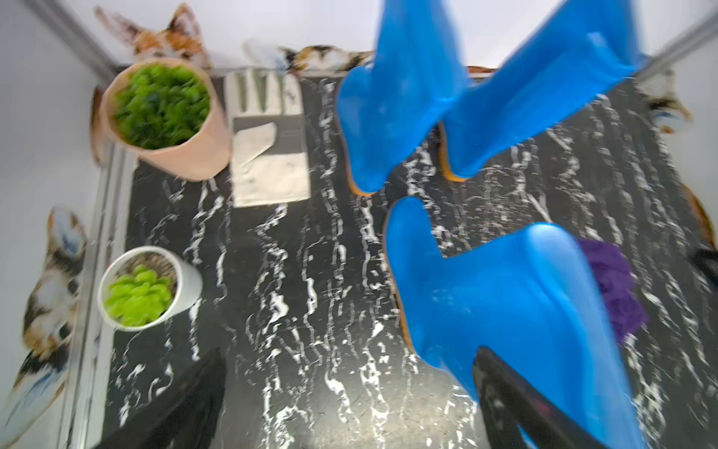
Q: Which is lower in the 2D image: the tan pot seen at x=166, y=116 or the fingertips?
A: The fingertips.
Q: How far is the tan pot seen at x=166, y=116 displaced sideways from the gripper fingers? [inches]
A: 9.5 in to the left.
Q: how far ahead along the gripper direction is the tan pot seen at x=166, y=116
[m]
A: 0.287 m.
